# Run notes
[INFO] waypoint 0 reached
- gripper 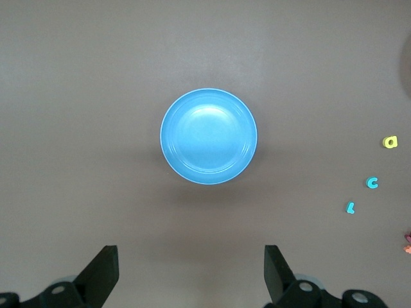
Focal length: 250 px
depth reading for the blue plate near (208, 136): 21 in
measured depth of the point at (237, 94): 20 in
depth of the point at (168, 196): 22 in
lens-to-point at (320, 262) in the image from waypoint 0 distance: 23 in
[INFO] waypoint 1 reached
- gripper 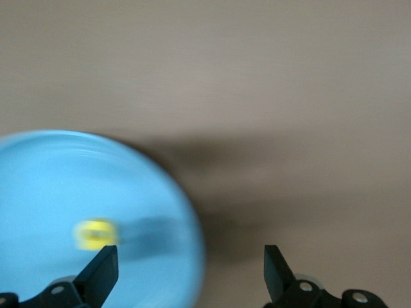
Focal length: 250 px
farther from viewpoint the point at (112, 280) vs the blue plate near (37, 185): the blue plate near (37, 185)
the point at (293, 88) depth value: 8 in
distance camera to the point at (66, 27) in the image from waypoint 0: 19 in
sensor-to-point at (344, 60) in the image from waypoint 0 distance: 19 in
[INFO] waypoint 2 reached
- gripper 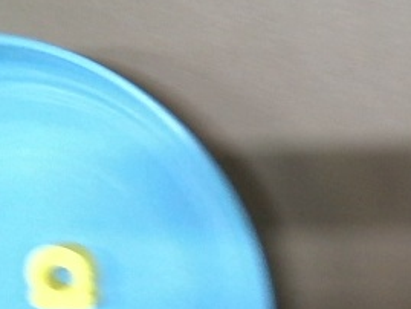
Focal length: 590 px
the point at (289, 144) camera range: 8 in
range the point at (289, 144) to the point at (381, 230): 2 in
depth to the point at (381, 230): 8 in
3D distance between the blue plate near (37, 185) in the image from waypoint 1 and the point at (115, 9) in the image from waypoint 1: 6 in
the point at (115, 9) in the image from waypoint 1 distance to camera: 7 in
